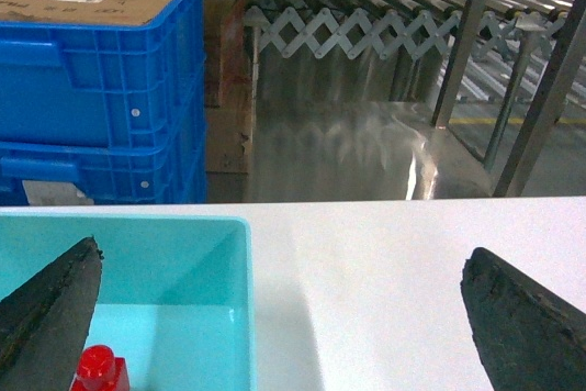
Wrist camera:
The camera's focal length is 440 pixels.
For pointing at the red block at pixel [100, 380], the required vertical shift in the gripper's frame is down.
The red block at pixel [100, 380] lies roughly 250 millimeters from the fingertips.
